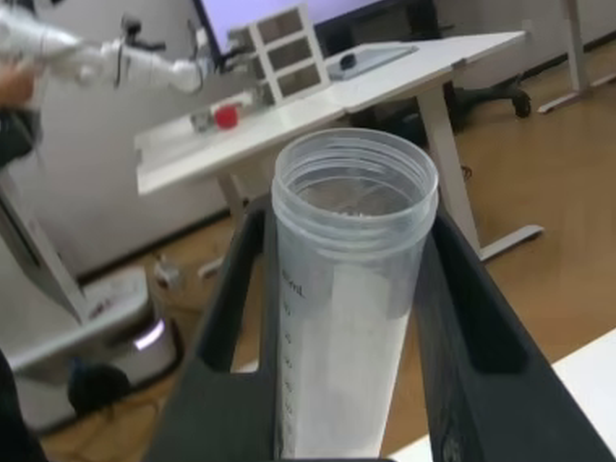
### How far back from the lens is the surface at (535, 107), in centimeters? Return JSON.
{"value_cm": 304.3}

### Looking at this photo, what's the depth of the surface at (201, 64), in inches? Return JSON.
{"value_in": 65.7}

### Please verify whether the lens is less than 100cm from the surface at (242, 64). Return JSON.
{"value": false}

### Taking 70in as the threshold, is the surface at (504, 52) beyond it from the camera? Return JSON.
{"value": true}

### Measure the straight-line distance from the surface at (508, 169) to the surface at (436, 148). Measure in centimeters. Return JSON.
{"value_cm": 96.1}

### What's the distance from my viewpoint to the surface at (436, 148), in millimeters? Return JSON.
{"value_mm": 1644}

